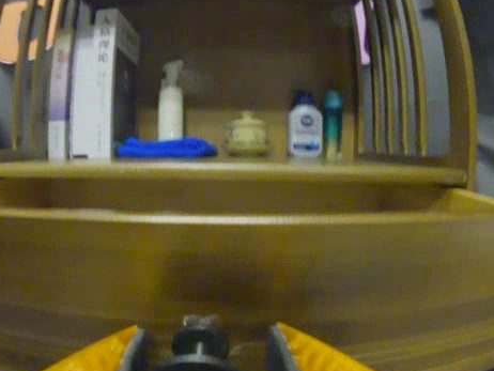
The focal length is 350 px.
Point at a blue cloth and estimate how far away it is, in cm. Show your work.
Position in the image: (174, 149)
Opposite edges: (120, 147), (215, 148)
Span in the image = √((215 - 120)² + (148 - 147)²) = 95 px
True span ≈ 14.5 cm
Depth = focal length · true span / span in the image = 350 · 14.5 / 95 = 53.4 cm
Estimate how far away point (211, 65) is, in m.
0.619
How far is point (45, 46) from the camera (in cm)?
44.0
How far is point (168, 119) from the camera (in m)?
0.587
